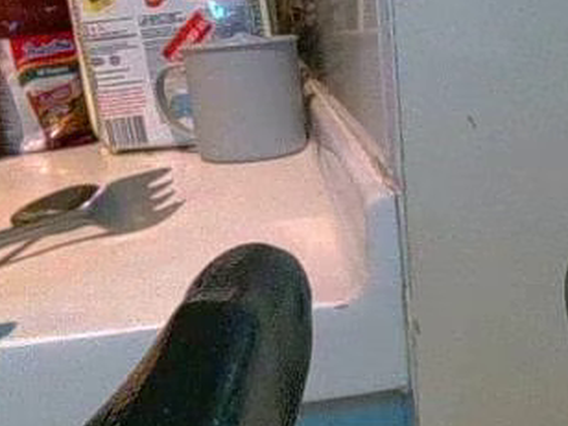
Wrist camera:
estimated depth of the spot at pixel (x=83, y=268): 314 mm
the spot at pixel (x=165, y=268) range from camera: 303 mm
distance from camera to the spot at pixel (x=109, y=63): 571 mm
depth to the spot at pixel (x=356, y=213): 260 mm
